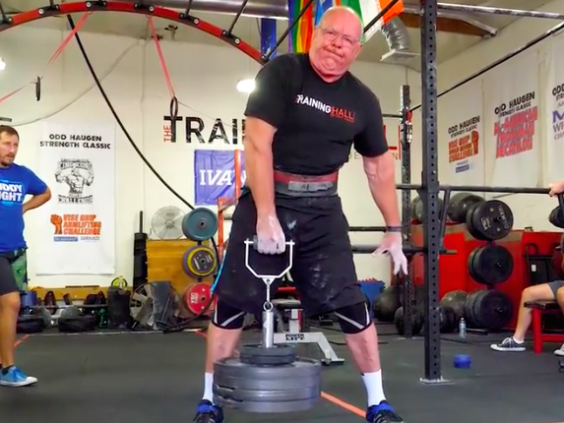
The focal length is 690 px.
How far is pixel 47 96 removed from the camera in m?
8.83

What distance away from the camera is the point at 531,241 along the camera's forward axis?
6.63 m

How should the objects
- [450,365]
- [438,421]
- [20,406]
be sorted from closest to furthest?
[438,421]
[20,406]
[450,365]

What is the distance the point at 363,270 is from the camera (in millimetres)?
9520

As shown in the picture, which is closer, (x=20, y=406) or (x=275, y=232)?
(x=275, y=232)

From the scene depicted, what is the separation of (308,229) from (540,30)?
6286 millimetres

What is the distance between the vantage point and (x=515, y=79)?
7878 millimetres

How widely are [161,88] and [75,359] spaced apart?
5267 millimetres

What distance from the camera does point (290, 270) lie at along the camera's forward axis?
2278 mm

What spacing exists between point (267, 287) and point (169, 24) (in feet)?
24.4

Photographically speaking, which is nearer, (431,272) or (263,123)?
(263,123)

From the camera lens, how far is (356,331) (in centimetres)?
227

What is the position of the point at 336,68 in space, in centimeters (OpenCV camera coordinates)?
(17, -45, 218)

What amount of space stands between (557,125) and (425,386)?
15.5ft

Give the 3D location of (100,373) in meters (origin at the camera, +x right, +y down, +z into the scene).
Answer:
(-1.00, 0.90, 3.91)

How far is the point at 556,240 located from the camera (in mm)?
6673

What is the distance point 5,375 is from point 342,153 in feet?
7.14

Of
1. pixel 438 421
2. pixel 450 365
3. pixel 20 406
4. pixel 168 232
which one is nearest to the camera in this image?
pixel 438 421

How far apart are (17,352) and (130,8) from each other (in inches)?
103

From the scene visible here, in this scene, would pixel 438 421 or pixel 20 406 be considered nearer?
pixel 438 421

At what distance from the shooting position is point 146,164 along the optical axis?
900 centimetres

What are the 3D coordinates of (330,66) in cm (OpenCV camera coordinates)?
(15, -46, 217)

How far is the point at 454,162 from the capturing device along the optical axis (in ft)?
30.4
